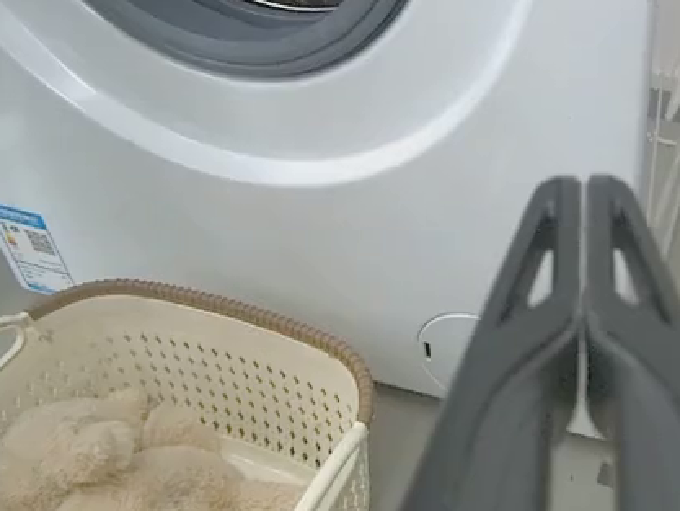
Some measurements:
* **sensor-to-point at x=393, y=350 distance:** 685mm.
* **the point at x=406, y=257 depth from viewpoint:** 604mm.
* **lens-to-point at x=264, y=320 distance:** 642mm.
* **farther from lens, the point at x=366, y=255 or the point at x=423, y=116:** The point at x=366, y=255.
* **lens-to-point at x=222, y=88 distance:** 612mm.
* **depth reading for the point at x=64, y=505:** 609mm.
